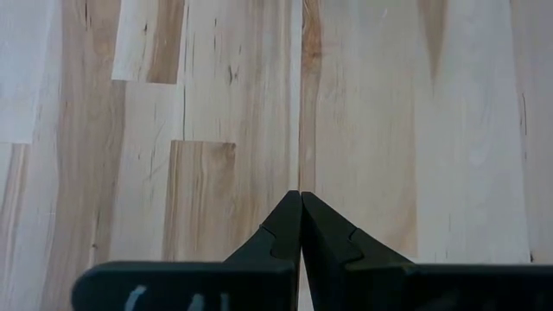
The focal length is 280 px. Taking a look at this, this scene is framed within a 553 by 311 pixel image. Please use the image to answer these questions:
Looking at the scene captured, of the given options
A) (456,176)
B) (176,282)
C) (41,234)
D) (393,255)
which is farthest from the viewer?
(456,176)

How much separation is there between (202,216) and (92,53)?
0.451ft

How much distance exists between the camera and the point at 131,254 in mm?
181

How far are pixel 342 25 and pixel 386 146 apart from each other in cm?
10.0

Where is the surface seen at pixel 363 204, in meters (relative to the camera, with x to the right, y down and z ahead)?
(0.061, 0.033, 0.201)

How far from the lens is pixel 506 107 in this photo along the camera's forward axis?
8.78 inches

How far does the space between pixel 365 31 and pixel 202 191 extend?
6.80 inches

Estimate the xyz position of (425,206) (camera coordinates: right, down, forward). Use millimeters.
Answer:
(109, 35, 206)

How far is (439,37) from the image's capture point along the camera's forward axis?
0.224 m

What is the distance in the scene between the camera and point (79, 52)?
0.633 ft

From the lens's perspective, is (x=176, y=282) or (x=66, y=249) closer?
(x=176, y=282)

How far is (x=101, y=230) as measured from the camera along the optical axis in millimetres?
181

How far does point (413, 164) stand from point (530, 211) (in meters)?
0.100

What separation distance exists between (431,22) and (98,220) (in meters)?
0.288

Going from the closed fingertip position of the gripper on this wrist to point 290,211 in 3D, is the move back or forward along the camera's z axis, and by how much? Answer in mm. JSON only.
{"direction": "back", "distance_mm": 24}

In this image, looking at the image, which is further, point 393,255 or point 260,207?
point 260,207

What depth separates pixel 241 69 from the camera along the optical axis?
204mm

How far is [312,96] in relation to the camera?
20.7cm

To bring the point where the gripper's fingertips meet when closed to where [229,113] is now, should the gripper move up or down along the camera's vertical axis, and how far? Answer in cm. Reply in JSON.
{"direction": "up", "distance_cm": 5.1}

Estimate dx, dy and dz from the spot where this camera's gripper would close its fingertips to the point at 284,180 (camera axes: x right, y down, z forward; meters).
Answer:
(-0.006, -0.004, 0.088)

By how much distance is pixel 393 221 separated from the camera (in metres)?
0.202

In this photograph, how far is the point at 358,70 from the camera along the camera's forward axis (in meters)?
0.213

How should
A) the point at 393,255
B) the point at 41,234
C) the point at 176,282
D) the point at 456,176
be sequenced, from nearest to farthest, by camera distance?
the point at 176,282 < the point at 393,255 < the point at 41,234 < the point at 456,176

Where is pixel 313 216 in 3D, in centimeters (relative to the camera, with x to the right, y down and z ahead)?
(1.0, 1.7, 8.3)

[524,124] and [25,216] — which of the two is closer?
[25,216]

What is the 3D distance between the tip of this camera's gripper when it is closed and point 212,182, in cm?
9.9

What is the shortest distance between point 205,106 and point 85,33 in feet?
0.323
